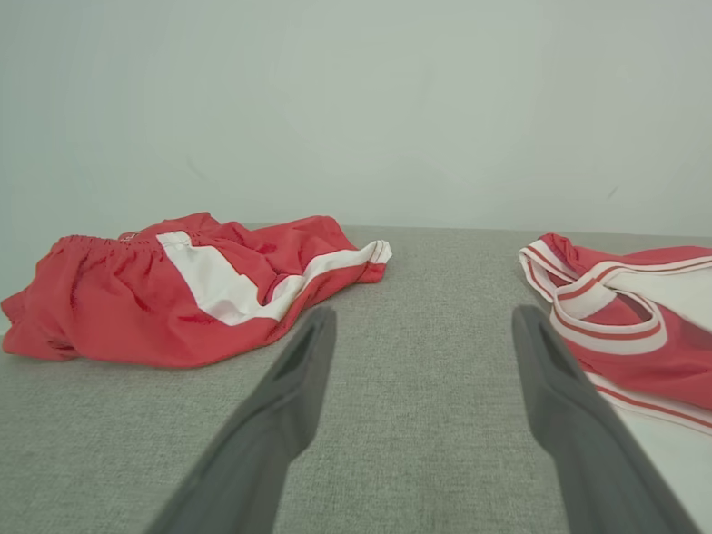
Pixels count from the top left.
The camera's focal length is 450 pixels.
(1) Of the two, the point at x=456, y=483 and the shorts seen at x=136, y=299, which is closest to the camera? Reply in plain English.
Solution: Weighing the point at x=456, y=483 against the shorts seen at x=136, y=299 for camera distance, the nearer is the point at x=456, y=483.
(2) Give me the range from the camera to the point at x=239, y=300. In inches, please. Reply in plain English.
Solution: Along the camera's viewing axis, the point at x=239, y=300 is 11.8 inches out.
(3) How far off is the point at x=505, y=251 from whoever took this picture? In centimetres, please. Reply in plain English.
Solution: The point at x=505, y=251 is at a depth of 38.1 centimetres.
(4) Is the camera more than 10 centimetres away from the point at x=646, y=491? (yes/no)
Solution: no
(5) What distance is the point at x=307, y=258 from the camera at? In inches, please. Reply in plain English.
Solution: The range from the camera to the point at x=307, y=258 is 13.6 inches.
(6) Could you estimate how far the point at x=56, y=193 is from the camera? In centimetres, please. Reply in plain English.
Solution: From the lens, the point at x=56, y=193 is about 65.6 centimetres away.
